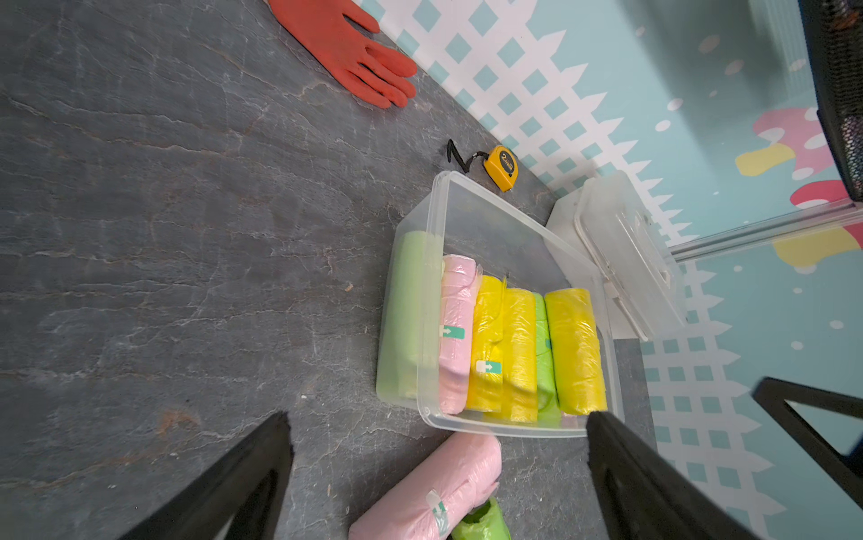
Quick one, camera's view: which side of the yellow tape measure is farther from the gripper, left or right?

right

Which way should the yellow roll @ column 580, row 379 slide to reach the farther side edge of the photo, right or left?

left

Turn the image a quarter turn anticlockwise: which of the pink roll @ column 451, row 484 or the yellow tape measure is then nearer the right-hand edge?

the pink roll

Sliding a ruler held flat across the picture from its bottom edge upward, which of the yellow tape measure or the pink roll @ column 451, row 484 does the ruler reach first?

the pink roll

To back off from the yellow tape measure, should the gripper head right or left in the camera's view?

left

